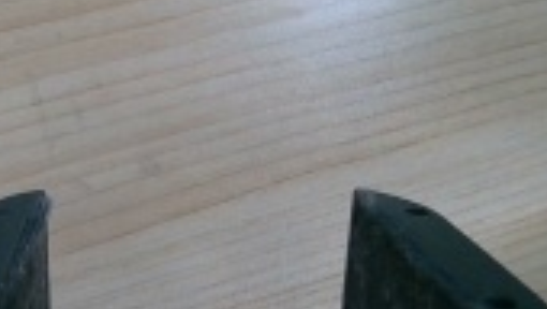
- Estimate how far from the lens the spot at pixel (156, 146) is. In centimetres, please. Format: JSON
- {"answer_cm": 16.8}
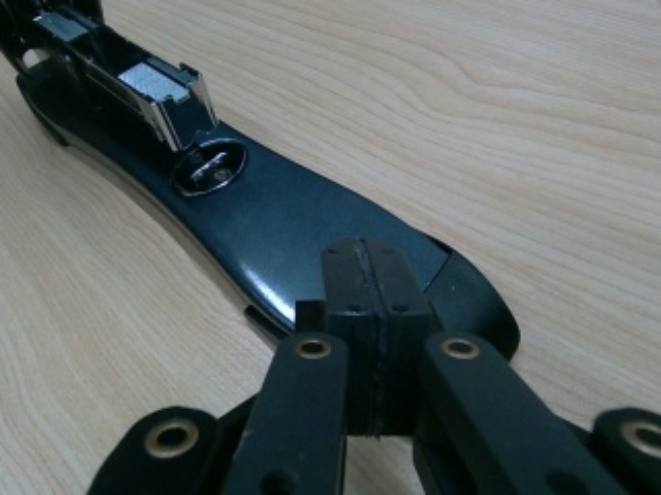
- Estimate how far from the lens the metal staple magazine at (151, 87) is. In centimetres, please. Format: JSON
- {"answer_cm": 13.7}
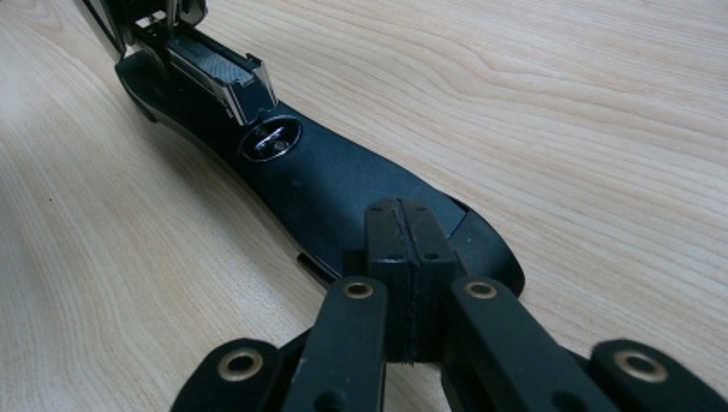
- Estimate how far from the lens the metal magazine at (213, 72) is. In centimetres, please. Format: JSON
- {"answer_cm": 14.0}
